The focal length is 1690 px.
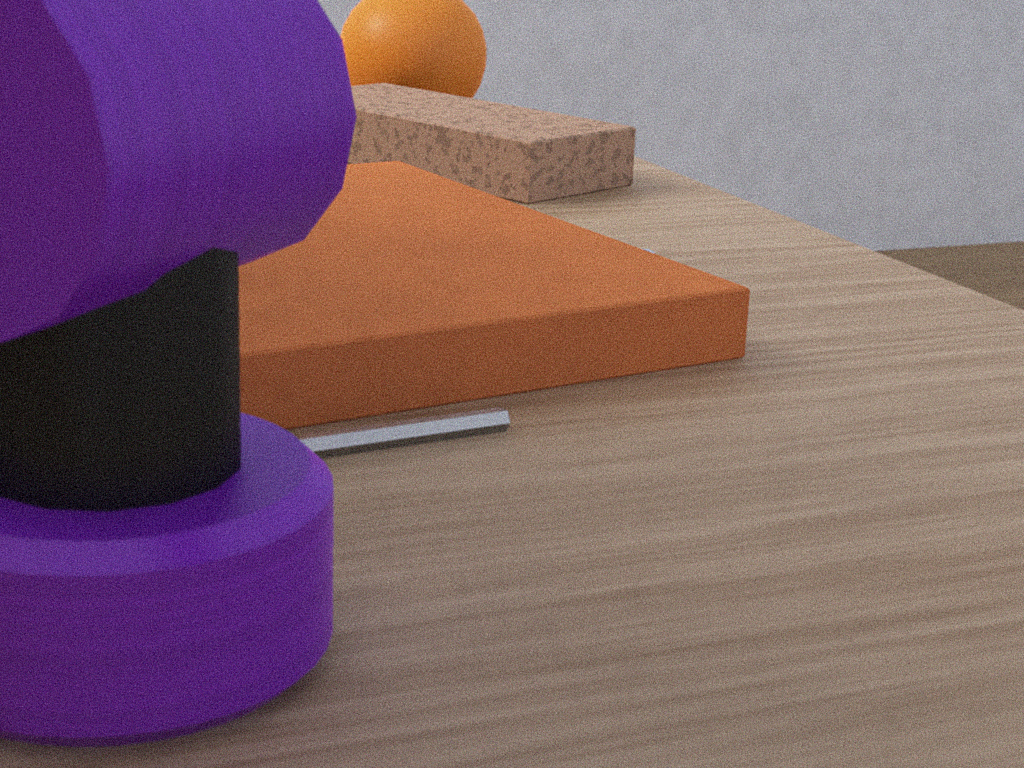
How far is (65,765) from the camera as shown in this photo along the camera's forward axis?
259 mm

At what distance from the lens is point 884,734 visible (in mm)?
277

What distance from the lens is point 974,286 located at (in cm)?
417.9

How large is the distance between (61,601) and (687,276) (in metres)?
0.267

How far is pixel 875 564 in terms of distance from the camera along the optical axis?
1.129 ft

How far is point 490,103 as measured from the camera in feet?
2.496

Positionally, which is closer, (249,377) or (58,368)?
(58,368)

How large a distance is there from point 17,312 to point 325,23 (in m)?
0.072

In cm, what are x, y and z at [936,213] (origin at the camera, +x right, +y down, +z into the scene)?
(114.8, -46.1, 455.8)

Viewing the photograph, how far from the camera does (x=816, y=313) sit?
0.531m

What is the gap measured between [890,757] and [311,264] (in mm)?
258

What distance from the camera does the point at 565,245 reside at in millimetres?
515

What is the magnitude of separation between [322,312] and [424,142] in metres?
0.288

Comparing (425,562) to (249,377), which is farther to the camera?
(249,377)

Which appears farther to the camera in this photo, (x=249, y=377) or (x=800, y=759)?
(x=249, y=377)

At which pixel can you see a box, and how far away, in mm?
[491, 143], 681 mm

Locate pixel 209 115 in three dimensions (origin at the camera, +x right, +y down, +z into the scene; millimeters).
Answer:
(-45, -40, 248)

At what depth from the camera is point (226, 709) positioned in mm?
267
